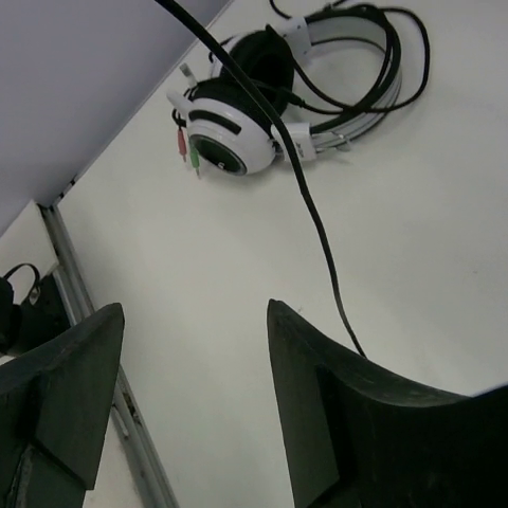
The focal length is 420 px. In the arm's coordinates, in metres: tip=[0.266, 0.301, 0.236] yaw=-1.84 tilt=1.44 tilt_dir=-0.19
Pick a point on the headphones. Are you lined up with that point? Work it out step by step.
Headphones: pixel (230, 131)
Going straight down, the gripper lands at: (366, 408)
Gap right in the picture ~ -0.050 m
Gap up in the picture ~ 0.233 m
Picture right, in the arm's axes = (cos(yaw), sin(yaw)) = (cos(-1.84), sin(-1.84)) = (-0.266, -0.964)
Picture up, in the arm's axes = (-sin(yaw), cos(yaw)) = (0.964, -0.266)
Move = gap right * picture right + gap up * picture up = -0.050 * (-0.266, -0.964) + 0.233 * (0.964, -0.266) = (0.238, -0.014) m
Target = tip + move = (0.266, 0.301) + (0.238, -0.014) = (0.504, 0.287) m
Length of the move = sqrt(0.238**2 + (-0.014)**2) = 0.238 m
Lined up (within 0.02 m)? 0.238 >= 0.02, so no
